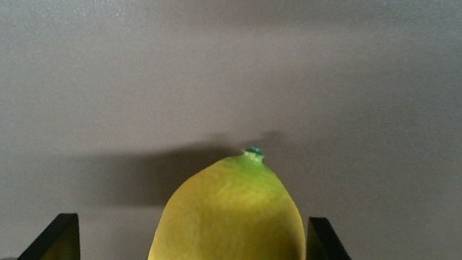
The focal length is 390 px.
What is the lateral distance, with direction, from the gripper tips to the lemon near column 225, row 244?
0.5 in to the right.
